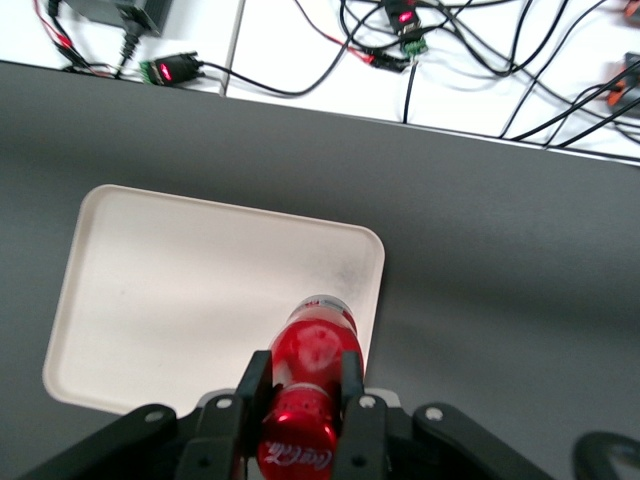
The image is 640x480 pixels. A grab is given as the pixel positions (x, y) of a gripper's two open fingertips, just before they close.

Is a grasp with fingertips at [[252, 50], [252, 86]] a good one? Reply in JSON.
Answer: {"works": false, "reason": "slips"}

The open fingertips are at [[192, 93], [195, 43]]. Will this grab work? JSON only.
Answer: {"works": true}

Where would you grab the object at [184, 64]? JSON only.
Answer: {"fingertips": [[192, 86], [194, 50]]}

